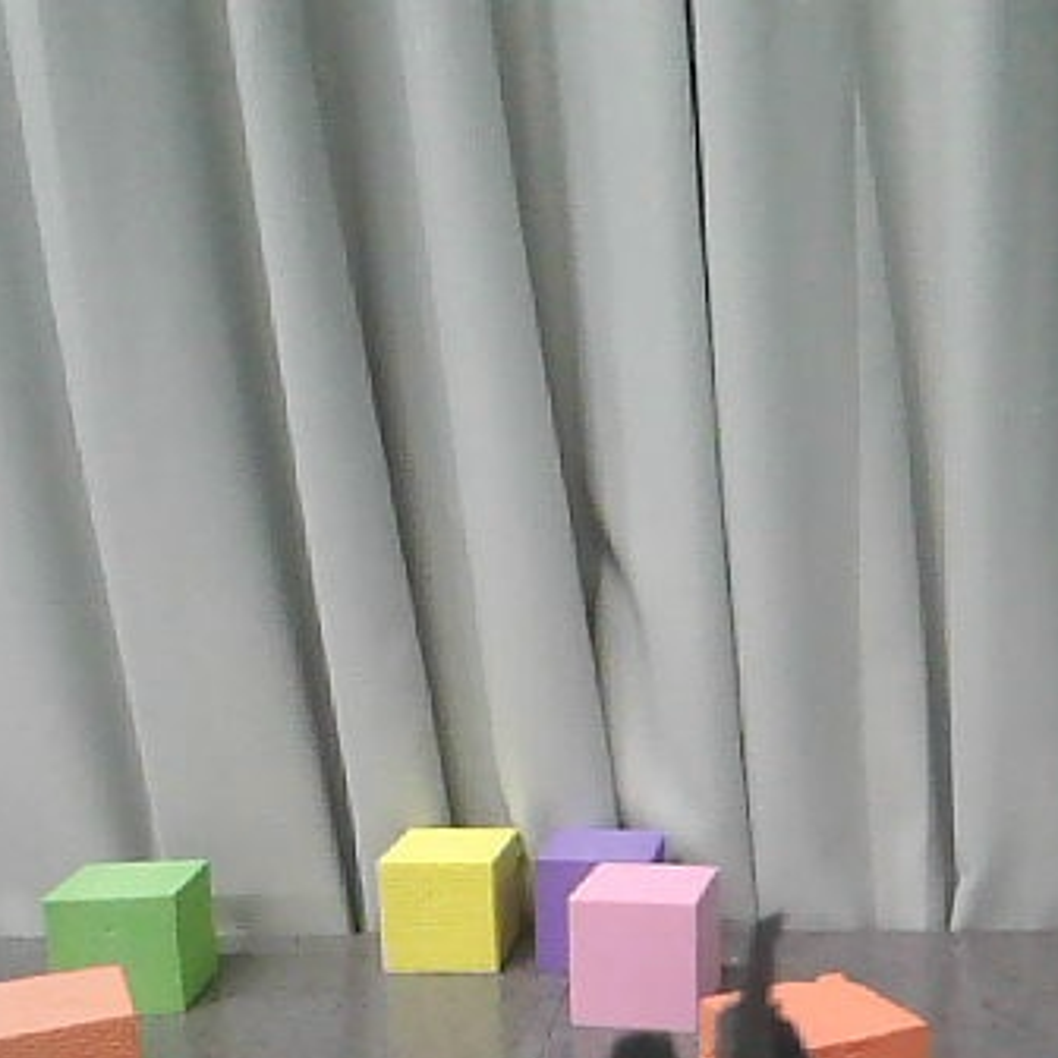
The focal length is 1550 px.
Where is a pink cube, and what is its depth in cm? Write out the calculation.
Position in the image: (643, 921)
Opposite edges: (571, 947), (719, 947)
Apparent span = 719 - 571 = 148 px
Real span ~ 6.8 cm
Depth = focal length * real span / apparent span = 1550 * 6.8 / 148 = 71.2 cm
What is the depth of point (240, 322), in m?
0.794
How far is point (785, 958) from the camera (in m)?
0.793
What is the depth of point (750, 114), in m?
0.726
